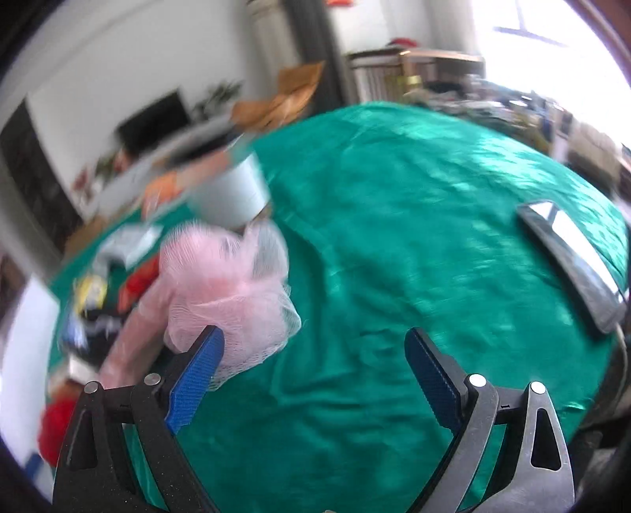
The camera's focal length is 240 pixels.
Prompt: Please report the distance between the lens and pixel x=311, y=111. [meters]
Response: Around 2.319 m.

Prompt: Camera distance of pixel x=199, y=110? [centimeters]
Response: Estimated at 215.6 cm.

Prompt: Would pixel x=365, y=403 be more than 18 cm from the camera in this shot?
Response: No.

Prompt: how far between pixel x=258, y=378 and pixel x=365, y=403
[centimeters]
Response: Somewhere around 7.3 cm.

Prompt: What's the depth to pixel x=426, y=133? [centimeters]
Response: I'd estimate 35.9 cm.

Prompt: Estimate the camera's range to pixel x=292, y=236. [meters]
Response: About 0.240 m from the camera.

